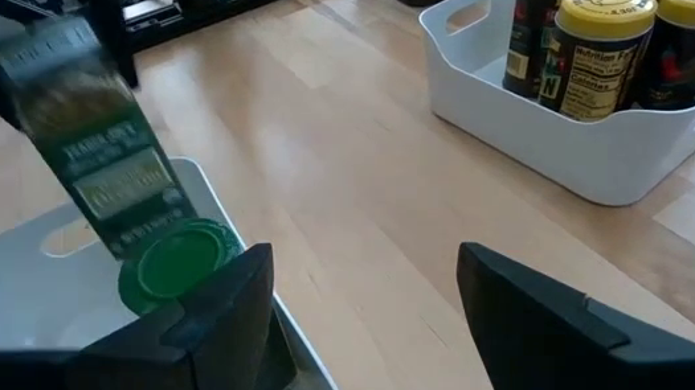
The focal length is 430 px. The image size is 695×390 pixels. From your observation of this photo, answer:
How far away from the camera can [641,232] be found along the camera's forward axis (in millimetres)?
270

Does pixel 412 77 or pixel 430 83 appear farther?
pixel 412 77

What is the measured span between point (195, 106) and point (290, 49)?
135mm

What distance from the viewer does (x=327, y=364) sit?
9.28 inches

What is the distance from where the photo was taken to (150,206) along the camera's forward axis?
7.30 inches

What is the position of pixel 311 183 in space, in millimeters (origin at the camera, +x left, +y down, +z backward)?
(29, -9, -338)

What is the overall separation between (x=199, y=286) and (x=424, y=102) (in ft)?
1.14

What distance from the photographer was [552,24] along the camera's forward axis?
1.055ft

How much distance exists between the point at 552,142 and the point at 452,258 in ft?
0.34

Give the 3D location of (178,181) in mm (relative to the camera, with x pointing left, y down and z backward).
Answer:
(76, -6, -190)

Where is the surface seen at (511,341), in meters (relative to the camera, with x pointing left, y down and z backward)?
(-0.032, 0.029, -0.085)

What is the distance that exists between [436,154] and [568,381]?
28.2 cm

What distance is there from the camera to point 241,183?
348mm

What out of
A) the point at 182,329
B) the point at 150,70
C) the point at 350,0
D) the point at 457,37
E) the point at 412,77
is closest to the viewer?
the point at 182,329

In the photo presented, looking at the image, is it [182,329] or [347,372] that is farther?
[347,372]

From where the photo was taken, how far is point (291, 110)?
41.1 cm

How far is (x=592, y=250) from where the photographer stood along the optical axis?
0.27 meters

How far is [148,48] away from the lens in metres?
0.56

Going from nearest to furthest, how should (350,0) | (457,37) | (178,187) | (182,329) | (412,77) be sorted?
(182,329) < (178,187) < (457,37) < (412,77) < (350,0)

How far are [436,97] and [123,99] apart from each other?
10.17 inches

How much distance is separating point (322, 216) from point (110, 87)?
0.17m

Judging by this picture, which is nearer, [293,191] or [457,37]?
[293,191]

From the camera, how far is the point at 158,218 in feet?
0.62
